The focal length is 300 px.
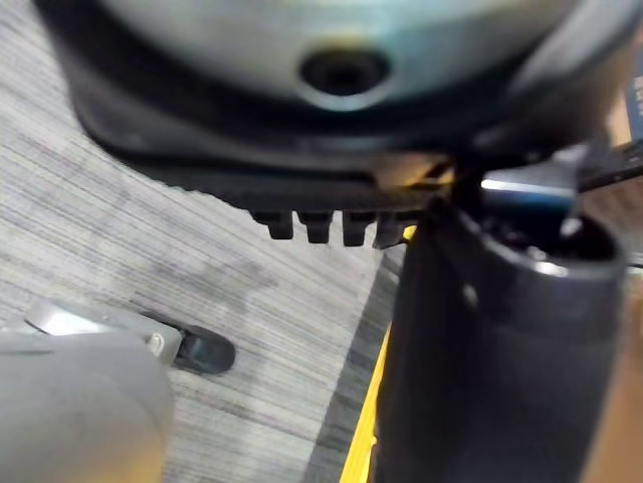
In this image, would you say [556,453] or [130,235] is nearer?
[556,453]

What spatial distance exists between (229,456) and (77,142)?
64.4 cm

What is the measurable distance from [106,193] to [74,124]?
0.131 meters

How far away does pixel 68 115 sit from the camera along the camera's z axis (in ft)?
1.698

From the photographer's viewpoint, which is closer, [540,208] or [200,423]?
[540,208]

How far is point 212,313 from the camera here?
23.45 inches

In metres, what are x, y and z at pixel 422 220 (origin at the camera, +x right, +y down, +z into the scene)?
(0.019, -0.008, 0.067)

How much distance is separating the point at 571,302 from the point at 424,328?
24 mm

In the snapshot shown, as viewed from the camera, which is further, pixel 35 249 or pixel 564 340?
pixel 35 249

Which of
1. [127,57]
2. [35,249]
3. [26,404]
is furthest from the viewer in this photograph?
[35,249]

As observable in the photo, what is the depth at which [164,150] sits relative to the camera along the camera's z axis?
0.052 meters

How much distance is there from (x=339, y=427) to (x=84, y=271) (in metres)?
0.618

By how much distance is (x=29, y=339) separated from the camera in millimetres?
130

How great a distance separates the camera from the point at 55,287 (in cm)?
49.4

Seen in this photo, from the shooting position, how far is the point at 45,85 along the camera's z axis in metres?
0.503

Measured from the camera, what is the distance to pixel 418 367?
0.203 feet

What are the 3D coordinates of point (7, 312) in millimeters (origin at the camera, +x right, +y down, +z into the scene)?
(-516, 83, 463)

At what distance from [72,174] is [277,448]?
65.4 cm

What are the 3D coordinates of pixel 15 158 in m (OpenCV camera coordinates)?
(-0.523, -0.165, 0.479)

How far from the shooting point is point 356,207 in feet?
0.256

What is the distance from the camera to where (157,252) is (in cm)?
56.1

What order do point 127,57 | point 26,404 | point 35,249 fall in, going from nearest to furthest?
1. point 127,57
2. point 26,404
3. point 35,249

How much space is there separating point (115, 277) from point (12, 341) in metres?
0.487
